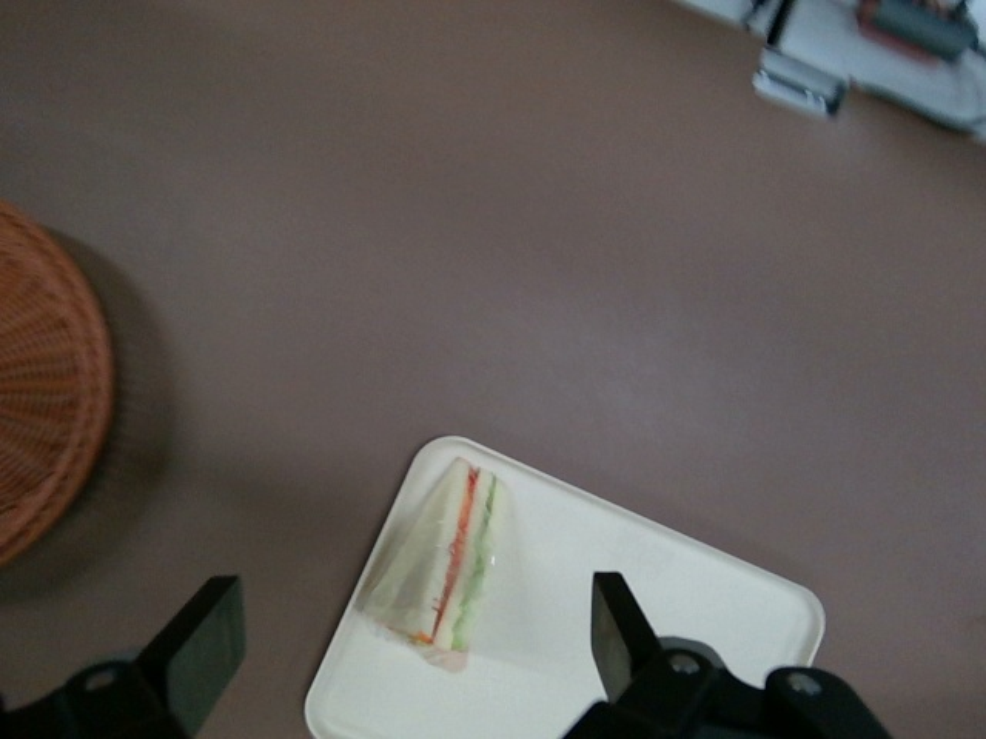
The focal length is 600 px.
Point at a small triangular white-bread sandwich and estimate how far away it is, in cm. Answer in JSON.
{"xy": [425, 596], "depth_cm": 47.2}
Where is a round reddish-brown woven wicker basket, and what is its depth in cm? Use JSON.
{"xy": [56, 357], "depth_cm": 44.3}
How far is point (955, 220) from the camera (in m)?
0.538
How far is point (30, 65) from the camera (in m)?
0.468
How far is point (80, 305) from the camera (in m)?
0.427
